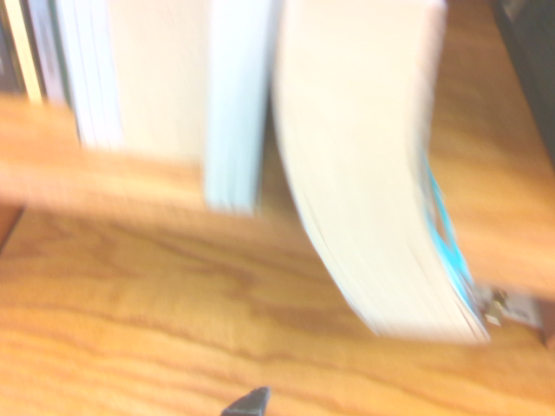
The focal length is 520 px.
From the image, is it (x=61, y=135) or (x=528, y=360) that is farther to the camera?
(x=528, y=360)

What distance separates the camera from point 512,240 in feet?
0.73

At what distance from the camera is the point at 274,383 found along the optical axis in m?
0.53

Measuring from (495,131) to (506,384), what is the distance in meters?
0.40

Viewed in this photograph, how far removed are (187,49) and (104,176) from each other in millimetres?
64

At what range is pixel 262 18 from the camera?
149 mm

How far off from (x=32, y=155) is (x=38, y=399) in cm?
35.0

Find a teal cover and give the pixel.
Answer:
(447,250)

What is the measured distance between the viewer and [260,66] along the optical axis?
160 millimetres

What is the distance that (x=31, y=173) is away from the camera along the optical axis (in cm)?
20.7

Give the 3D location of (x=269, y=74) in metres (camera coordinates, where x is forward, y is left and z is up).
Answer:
(0.162, 0.003, 0.040)

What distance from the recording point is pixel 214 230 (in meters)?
0.22

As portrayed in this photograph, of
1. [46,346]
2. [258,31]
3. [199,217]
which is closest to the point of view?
[258,31]

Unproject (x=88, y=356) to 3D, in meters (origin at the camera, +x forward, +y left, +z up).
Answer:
(0.513, 0.184, -0.149)

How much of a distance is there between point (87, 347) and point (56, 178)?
14.22 inches

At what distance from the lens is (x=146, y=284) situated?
0.58 m

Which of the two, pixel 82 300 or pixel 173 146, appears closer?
pixel 173 146

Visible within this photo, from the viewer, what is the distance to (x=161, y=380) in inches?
20.07
